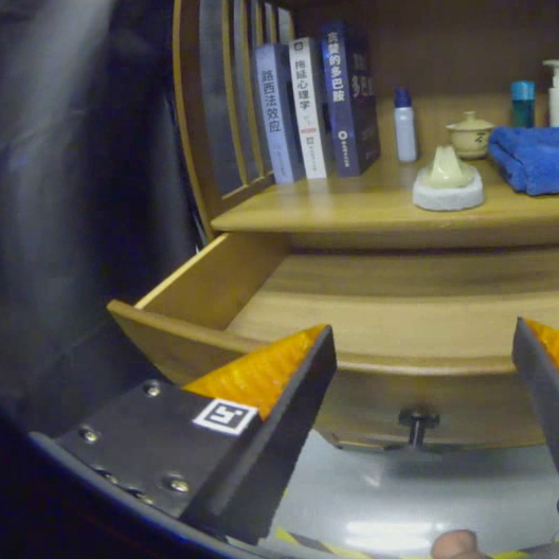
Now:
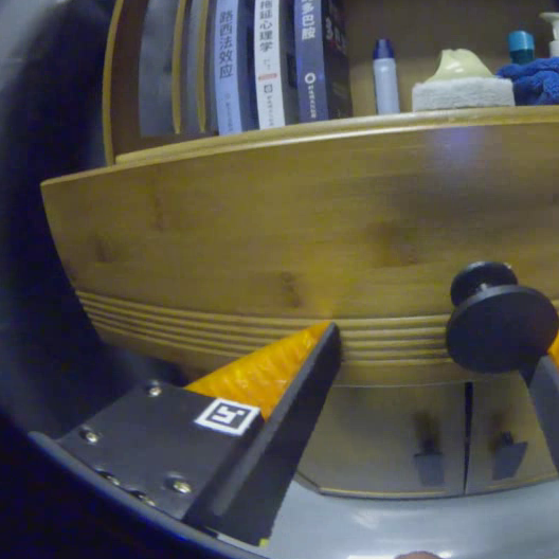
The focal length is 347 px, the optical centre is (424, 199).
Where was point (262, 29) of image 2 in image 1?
[299, 88]
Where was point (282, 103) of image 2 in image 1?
[322, 152]
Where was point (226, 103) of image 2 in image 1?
[277, 152]
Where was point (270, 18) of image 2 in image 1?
[305, 78]
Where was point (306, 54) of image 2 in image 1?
[337, 114]
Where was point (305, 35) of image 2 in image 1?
[335, 97]
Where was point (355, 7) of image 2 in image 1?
[380, 45]
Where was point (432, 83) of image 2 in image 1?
[424, 187]
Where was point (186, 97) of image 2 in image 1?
[246, 155]
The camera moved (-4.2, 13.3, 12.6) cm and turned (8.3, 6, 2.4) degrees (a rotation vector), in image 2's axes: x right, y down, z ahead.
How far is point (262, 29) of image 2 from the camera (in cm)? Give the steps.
Match in image 1: (299, 88)
Lens distortion: too large to triangulate
Depth by eye ≈ 35.9 cm
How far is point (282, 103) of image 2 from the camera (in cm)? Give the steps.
Match in image 1: (322, 152)
Lens distortion: too large to triangulate
Depth by eye ≈ 38.3 cm
